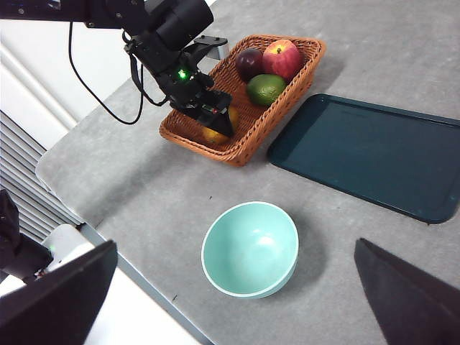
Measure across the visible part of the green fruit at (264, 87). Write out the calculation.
Actual span ≈ 6.1 cm
Endpoints: (251, 101), (277, 75)
Apparent span = √((277 − 251)² + (101 − 75)²) = 37 px
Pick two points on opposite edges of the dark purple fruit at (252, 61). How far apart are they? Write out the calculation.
Actual span ≈ 5.2 cm
Endpoints: (237, 69), (261, 57)
Apparent span = √((261 − 237)² + (69 − 57)²) = 27 px
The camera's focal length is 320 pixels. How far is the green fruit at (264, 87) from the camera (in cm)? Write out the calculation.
Depth = focal length × actual span ÷ apparent span = 320 × 6.1 ÷ 37 = 52.8 cm
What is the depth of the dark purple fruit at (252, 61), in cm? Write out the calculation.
Depth = focal length × actual span ÷ apparent span = 320 × 5.2 ÷ 27 = 61.6 cm
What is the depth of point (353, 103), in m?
0.527
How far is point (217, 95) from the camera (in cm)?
49.1
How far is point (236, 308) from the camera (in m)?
0.400
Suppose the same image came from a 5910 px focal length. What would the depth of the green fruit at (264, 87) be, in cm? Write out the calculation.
Depth = focal length × actual span ÷ apparent span = 5910 × 6.1 ÷ 37 = 974.4 cm
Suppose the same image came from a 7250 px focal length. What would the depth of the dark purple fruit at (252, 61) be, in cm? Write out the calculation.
Depth = focal length × actual span ÷ apparent span = 7250 × 5.2 ÷ 27 = 1396.3 cm
